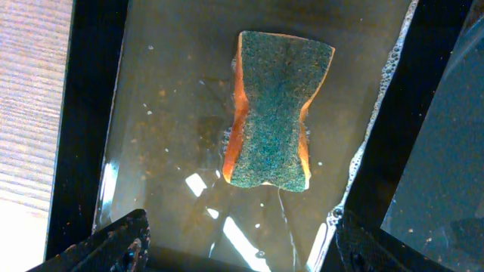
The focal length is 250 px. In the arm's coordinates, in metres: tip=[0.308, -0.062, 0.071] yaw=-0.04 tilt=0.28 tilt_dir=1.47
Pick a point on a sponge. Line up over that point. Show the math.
Sponge: at (283, 61)
Spot straight below the gripper: (240, 179)
Error right in the picture ≈ 0.022 m
Error up in the picture ≈ 0.067 m
Picture right, in the arm's axes = (cos(yaw), sin(yaw)) = (cos(-0.04), sin(-0.04)) = (0.999, -0.040)
Picture up, in the arm's axes = (-sin(yaw), cos(yaw)) = (0.040, 0.999)
Move = error right · picture right + error up · picture up = 0.022 · (0.999, -0.040) + 0.067 · (0.040, 0.999) = (0.025, 0.066) m
Goal = tip + move = (0.308, -0.062) + (0.025, 0.066) = (0.333, 0.004) m
Length of the move = √(0.025² + 0.066²) = 0.071 m
Lined up already (within 0.02 m)? 0.071 ≥ 0.02, so no
